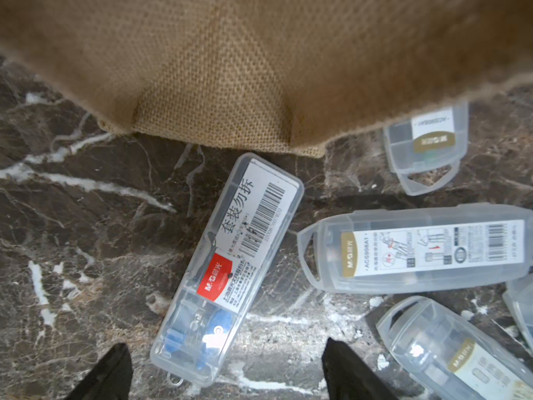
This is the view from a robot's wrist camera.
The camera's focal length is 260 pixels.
<question>If a curtain were drawn across the photo starting from the left edge, would the marble be hidden before the centre is?</question>
<answer>Yes</answer>
<question>After a vertical flip (top swapped with bottom), which half of the image would the marble be in, right or left?</question>
<answer>Left</answer>
